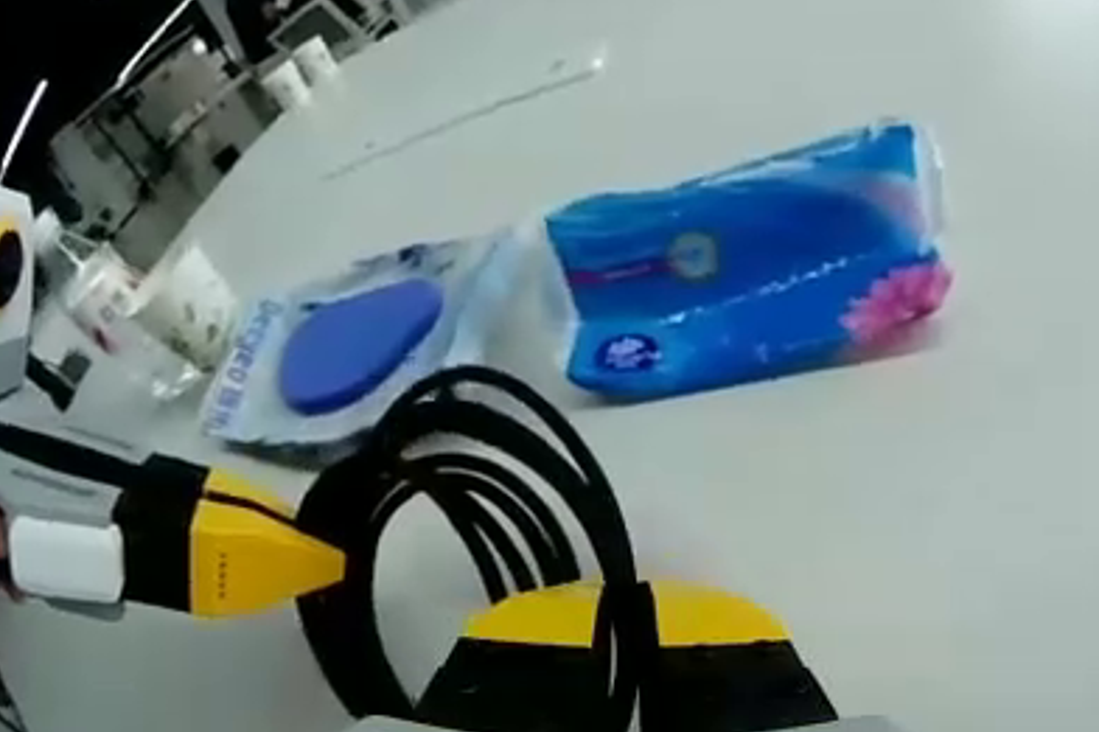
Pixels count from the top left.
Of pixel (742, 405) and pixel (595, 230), pixel (742, 405) is lower.
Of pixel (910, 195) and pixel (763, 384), pixel (763, 384) is lower.
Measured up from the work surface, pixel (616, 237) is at 3.2 cm.
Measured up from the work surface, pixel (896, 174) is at 2.8 cm.
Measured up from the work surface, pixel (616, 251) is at 2.8 cm.
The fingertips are 2.4 cm off the work surface.
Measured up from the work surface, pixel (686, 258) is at 1.8 cm.
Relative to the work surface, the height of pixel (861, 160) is 3.2 cm.
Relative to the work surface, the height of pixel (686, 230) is 2.6 cm.
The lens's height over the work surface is 14.9 cm.
